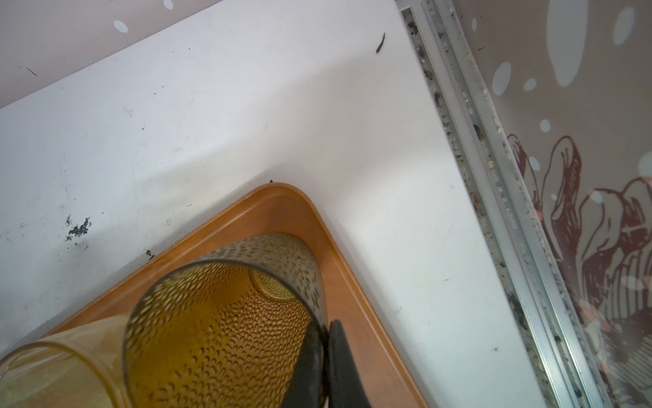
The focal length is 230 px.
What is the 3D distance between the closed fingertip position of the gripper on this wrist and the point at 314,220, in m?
0.095

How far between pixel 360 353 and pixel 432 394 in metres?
0.059

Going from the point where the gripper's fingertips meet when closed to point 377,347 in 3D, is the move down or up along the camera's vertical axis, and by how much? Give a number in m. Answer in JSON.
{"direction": "down", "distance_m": 0.053}

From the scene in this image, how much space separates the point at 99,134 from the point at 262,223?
181 millimetres

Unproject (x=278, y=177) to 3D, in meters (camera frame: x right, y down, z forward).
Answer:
(-0.039, -0.018, 0.193)

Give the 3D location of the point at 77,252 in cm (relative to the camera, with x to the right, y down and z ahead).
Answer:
(-23.0, 4.5, 21.2)

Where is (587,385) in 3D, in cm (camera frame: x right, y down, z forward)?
(23.2, 15.3, 20.1)

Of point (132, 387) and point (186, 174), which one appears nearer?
point (132, 387)

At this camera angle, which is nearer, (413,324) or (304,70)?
(413,324)

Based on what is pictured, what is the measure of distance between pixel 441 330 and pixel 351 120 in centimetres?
16.6

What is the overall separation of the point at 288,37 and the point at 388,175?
14.1cm

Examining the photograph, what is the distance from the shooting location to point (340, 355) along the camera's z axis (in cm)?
7.3

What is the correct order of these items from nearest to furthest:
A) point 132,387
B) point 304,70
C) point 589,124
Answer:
point 132,387
point 589,124
point 304,70

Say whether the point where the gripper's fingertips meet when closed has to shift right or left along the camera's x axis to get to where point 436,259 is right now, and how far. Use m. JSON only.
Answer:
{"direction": "right", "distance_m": 0.086}

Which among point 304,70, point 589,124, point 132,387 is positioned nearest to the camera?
point 132,387

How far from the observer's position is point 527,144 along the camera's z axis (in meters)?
0.193

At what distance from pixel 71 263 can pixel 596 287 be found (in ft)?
1.451

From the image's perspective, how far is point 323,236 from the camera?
0.593 feet

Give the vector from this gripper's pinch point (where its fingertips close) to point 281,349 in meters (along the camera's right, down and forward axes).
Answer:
(-0.024, 0.030, 0.038)

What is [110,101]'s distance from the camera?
0.708 ft

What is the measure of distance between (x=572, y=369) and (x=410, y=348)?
0.165 m

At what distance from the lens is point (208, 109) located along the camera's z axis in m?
0.203

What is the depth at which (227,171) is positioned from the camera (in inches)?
7.81

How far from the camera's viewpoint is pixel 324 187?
187mm

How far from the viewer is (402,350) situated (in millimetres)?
173

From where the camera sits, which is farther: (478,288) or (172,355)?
(478,288)

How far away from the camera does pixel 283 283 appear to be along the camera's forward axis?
0.080 meters
